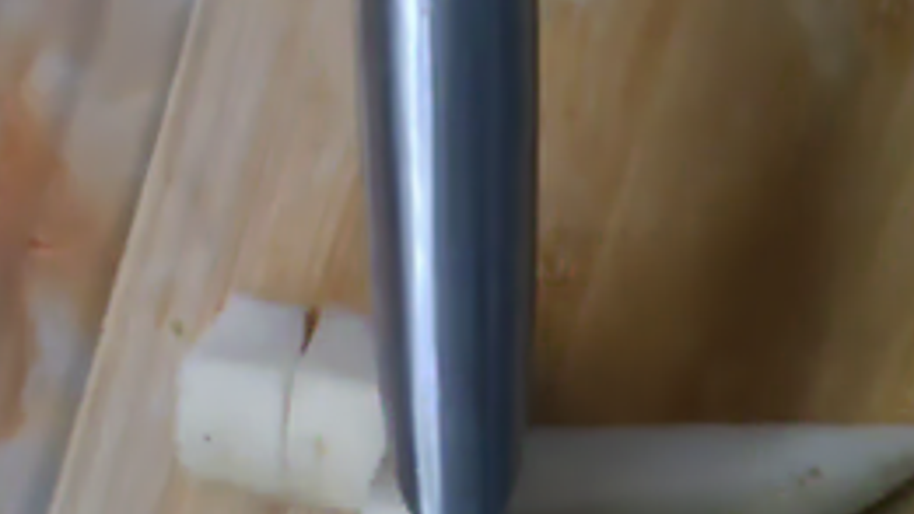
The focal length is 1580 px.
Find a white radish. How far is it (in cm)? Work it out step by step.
Pixel: (232, 414)
Edges: (223, 480), (250, 297)
Apparent size = sqrt((250 - 223)**2 + (480 - 297)**2) = 185 px
True size ~ 3.2 cm
Depth = focal length * true size / apparent size = 1580 * 3.2 / 185 = 27.3 cm
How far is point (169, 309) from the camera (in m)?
0.278
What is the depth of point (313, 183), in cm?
27.4
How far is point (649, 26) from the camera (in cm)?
26.8
